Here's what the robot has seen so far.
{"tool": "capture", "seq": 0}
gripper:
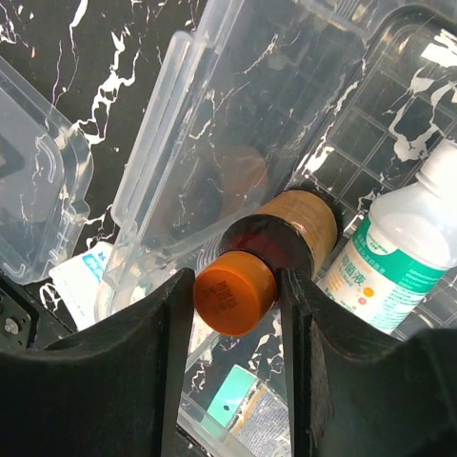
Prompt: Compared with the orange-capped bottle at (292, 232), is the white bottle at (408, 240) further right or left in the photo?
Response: right

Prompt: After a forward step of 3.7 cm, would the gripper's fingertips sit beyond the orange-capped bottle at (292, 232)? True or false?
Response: true

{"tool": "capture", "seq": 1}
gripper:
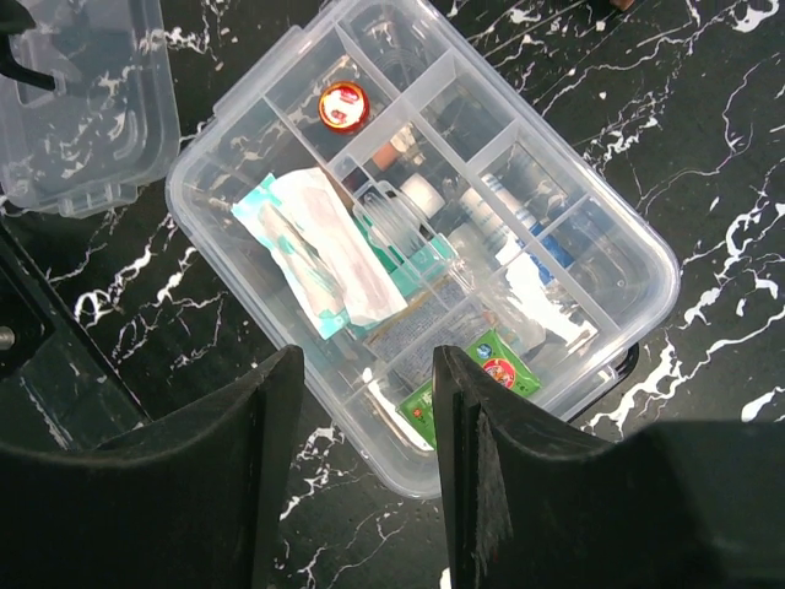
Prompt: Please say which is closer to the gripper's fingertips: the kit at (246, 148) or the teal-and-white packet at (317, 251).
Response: the teal-and-white packet

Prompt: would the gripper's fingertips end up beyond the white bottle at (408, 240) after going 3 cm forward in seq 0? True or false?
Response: true

